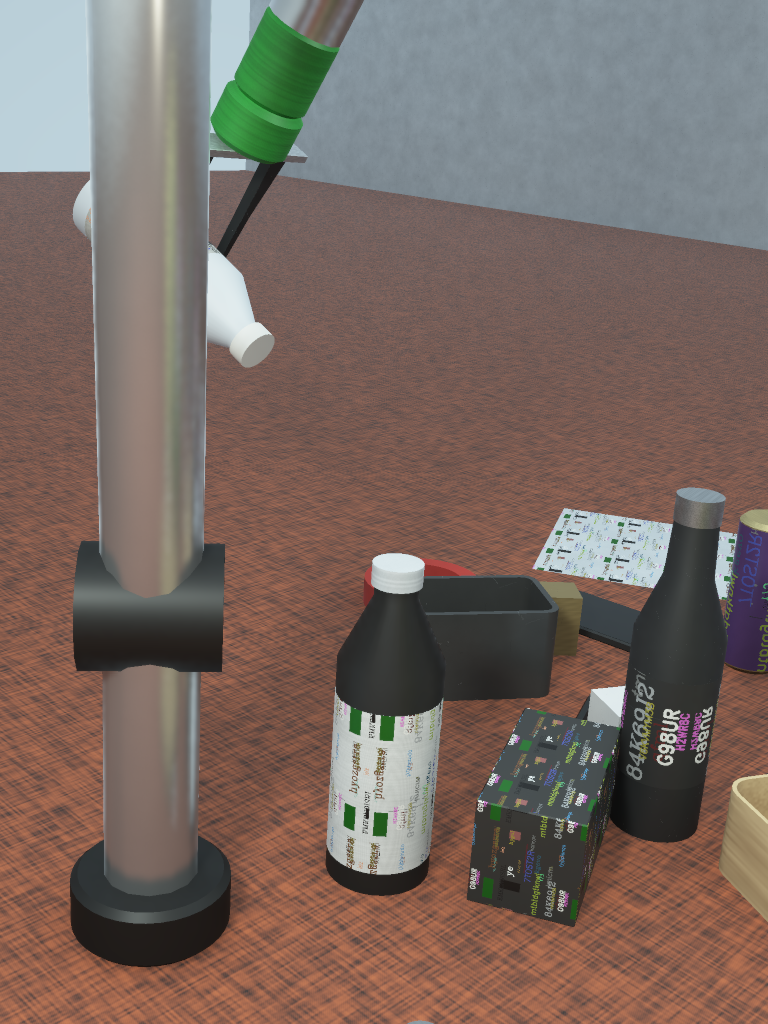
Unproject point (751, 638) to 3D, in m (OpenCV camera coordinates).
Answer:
(0.311, 0.107, 1.085)

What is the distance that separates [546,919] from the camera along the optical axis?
2.484 ft

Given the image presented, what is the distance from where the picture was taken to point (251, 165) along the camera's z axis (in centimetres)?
584.2

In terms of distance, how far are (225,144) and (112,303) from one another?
0.316m

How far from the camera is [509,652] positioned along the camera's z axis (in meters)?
1.012

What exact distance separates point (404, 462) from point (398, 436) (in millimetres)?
121

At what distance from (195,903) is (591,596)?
61.8 cm

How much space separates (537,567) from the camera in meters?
1.307

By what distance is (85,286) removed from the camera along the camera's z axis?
8.874 feet

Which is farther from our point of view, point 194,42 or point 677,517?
point 677,517

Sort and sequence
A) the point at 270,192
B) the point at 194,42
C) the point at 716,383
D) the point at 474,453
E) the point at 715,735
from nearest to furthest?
the point at 194,42, the point at 715,735, the point at 474,453, the point at 716,383, the point at 270,192

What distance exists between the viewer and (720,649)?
0.808m

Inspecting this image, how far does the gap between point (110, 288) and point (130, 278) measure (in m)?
0.012

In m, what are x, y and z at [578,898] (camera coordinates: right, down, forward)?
(0.113, 0.225, 0.748)

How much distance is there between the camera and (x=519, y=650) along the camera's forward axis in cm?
101.3

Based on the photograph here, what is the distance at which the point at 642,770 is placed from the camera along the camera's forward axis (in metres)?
0.834

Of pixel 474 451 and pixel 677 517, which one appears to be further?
pixel 474 451
